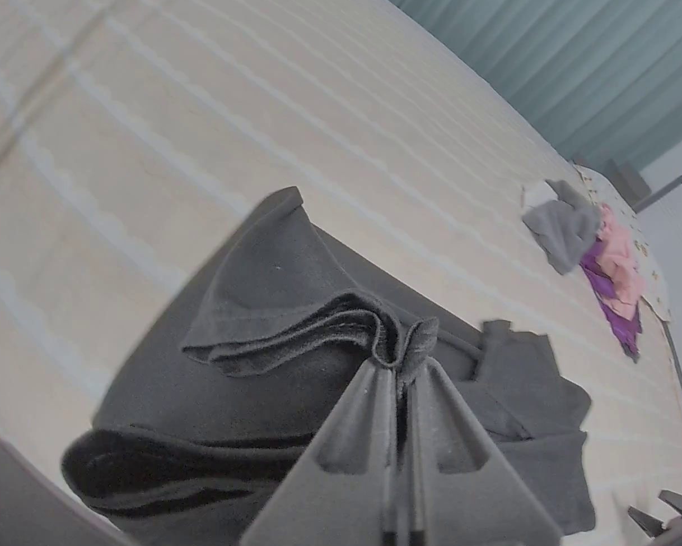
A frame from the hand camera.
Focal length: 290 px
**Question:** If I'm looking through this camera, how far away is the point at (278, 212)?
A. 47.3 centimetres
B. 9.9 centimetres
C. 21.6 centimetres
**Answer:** C. 21.6 centimetres

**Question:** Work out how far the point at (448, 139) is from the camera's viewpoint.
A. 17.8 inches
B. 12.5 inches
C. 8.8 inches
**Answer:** A. 17.8 inches

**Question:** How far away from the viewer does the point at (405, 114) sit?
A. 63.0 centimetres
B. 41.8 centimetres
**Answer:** B. 41.8 centimetres

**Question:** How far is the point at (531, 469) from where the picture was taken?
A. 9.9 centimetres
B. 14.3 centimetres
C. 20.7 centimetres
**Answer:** C. 20.7 centimetres

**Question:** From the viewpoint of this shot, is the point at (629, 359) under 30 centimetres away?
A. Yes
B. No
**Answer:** B. No

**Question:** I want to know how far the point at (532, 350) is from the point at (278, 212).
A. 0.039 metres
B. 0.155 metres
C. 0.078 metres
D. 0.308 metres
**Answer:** D. 0.308 metres

